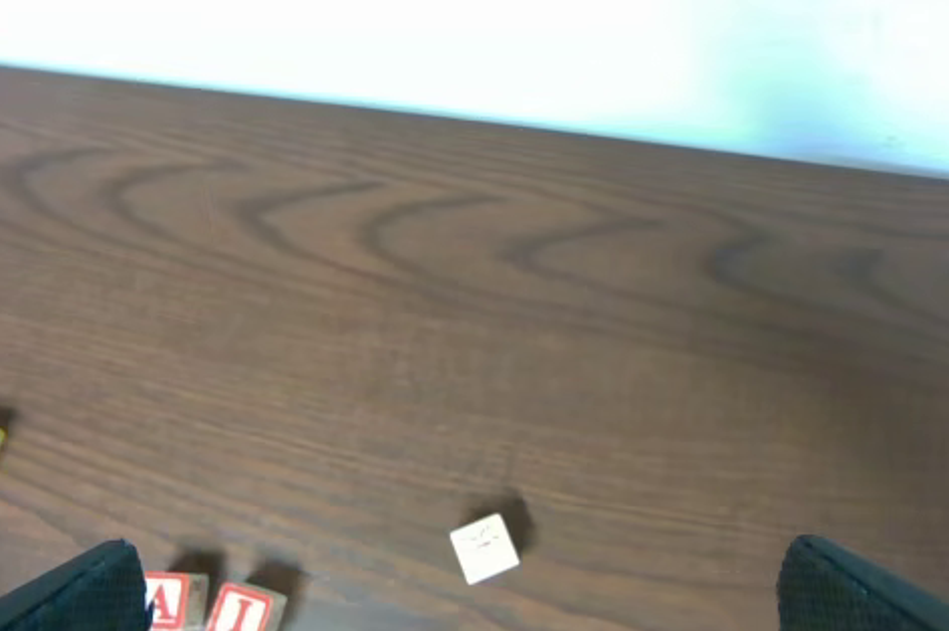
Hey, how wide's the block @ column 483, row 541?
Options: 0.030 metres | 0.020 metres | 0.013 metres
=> 0.030 metres
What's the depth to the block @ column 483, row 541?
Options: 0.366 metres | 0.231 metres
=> 0.366 metres
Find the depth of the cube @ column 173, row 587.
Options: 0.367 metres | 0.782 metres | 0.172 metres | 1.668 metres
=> 0.367 metres
